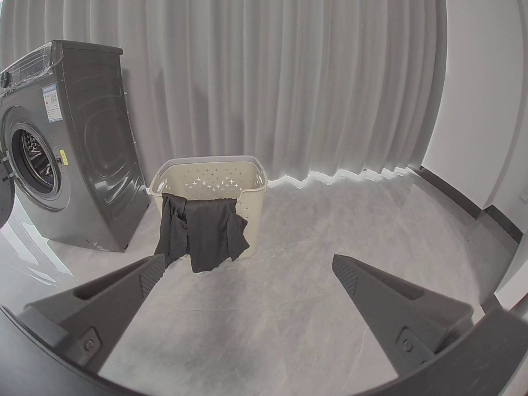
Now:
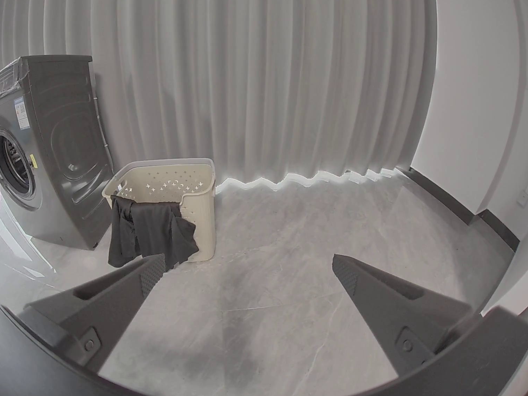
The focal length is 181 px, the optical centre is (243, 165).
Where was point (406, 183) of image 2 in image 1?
[417, 181]
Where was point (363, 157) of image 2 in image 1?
[380, 156]
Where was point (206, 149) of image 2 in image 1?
[236, 147]
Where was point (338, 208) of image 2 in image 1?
[361, 204]
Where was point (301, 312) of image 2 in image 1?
[345, 299]
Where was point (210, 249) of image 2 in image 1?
[255, 245]
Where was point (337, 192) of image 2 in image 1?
[358, 189]
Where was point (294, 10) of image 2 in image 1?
[325, 15]
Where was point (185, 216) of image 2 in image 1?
[239, 213]
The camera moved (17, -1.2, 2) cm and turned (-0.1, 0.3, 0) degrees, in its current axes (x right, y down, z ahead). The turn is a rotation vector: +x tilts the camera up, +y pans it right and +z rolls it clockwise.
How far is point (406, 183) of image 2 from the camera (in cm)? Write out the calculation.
Match in image 1: (417, 181)
Lens distortion: too large to triangulate
Depth ≈ 118.0 cm
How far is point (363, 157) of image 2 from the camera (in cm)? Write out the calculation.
Match in image 1: (380, 156)
Lens distortion: too large to triangulate
Depth ≈ 119.6 cm
